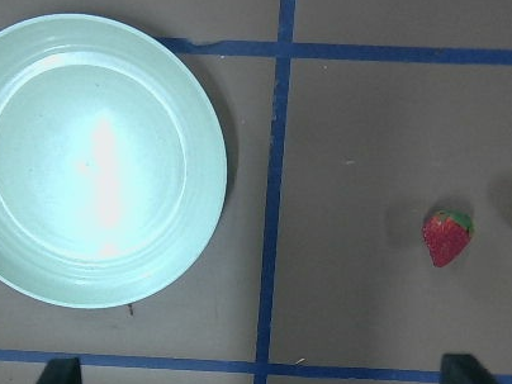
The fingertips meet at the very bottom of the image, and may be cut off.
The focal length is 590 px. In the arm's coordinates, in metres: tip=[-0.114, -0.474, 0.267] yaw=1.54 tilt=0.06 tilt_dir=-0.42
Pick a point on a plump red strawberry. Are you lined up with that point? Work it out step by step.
Plump red strawberry: at (448, 230)
Where the gripper would land: (249, 182)
Offset right in the picture ≈ 0.131 m
Offset up in the picture ≈ -0.028 m
Picture right, in the arm's axes = (cos(yaw), sin(yaw)) = (cos(1.54), sin(1.54)) = (0.031, 1.000)
Picture up, in the arm's axes = (-sin(yaw), cos(yaw)) = (-1.000, 0.031)
Move = offset right × picture right + offset up × picture up = 0.131 × (0.031, 1.000) + (-0.028) × (-1.000, 0.031) = (0.032, 0.130) m
Goal = tip + move = (-0.114, -0.474) + (0.032, 0.130) = (-0.082, -0.344) m
Length of the move = √(0.032² + 0.130²) = 0.134 m
Lined up (within 0.02 m)? 0.134 ≥ 0.02, so no
